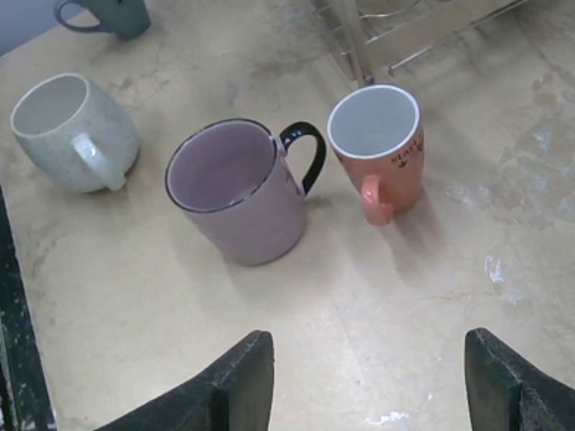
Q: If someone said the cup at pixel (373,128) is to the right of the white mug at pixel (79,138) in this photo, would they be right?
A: yes
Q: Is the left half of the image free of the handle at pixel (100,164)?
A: no
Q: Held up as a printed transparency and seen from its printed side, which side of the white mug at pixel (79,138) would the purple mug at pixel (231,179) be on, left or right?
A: right
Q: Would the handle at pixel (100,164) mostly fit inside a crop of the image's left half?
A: yes
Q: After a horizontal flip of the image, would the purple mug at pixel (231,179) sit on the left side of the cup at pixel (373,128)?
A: no
